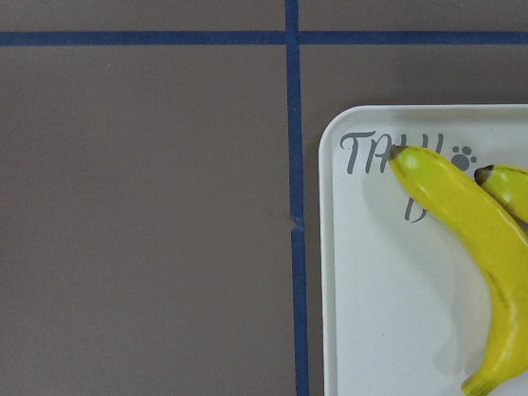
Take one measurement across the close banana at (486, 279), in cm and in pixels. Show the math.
Actual size ≈ 16.2 cm
Opposite edges: (450, 162), (517, 374)
Apparent size = √((517 - 450)² + (374 - 162)²) = 222 px
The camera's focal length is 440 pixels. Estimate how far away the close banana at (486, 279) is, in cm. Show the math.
Distance from the camera = focal length × actual size / apparent size = 440 × 16.2 / 222 = 32.1 cm
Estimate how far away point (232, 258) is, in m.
0.324
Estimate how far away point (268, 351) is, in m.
0.329
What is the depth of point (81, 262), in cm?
31.6
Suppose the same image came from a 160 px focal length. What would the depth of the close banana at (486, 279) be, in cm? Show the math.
Distance from the camera = focal length × actual size / apparent size = 160 × 16.2 / 222 = 11.7 cm
